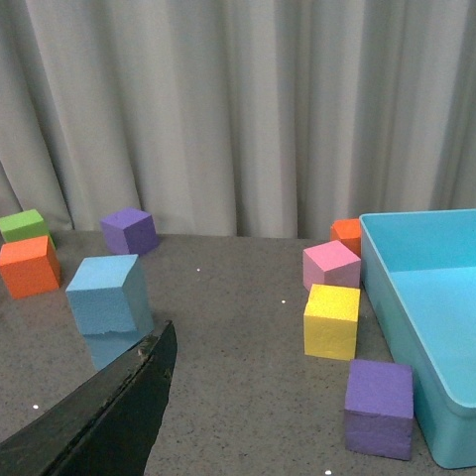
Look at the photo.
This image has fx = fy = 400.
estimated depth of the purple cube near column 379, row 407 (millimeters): 334
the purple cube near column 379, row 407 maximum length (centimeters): 8
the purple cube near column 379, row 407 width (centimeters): 6
